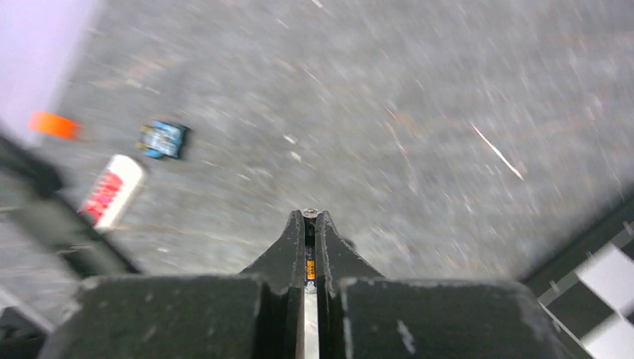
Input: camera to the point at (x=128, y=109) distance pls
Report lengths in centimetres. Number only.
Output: 52.4
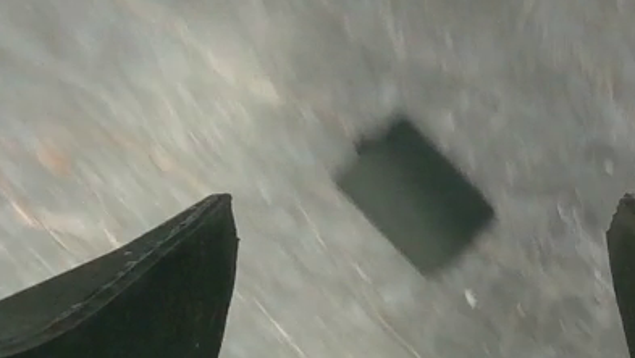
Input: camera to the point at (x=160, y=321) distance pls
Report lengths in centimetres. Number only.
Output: 11.3
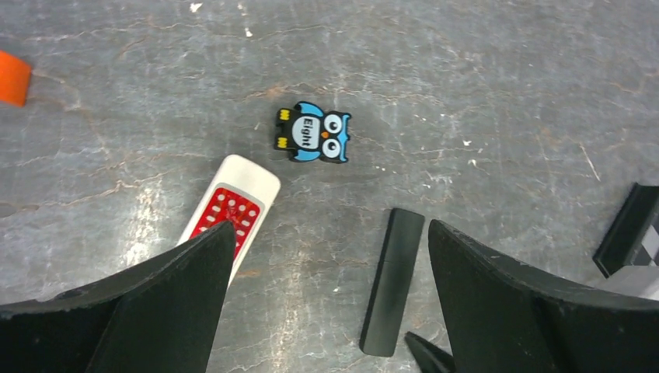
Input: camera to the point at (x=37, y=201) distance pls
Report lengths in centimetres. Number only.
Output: 24.7
